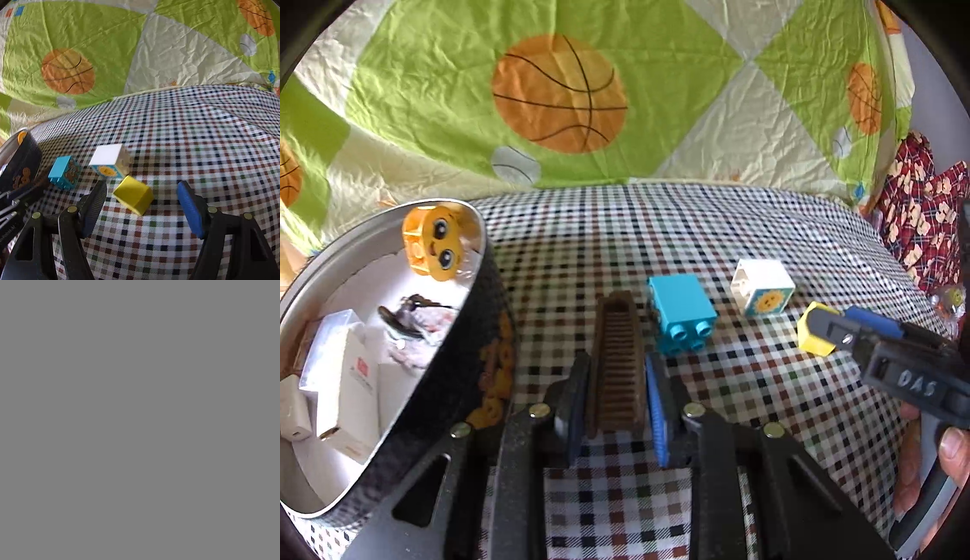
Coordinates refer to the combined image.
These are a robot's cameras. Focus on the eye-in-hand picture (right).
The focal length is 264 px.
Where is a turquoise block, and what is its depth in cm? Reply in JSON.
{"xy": [681, 315], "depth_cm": 14.2}
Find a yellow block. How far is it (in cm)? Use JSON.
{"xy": [812, 334], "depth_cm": 13.3}
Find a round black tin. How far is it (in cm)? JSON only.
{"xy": [474, 345], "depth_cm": 9.7}
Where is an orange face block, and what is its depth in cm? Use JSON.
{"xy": [433, 243], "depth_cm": 16.4}
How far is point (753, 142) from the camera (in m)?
0.306
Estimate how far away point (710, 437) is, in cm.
6.5
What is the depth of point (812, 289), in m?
0.207
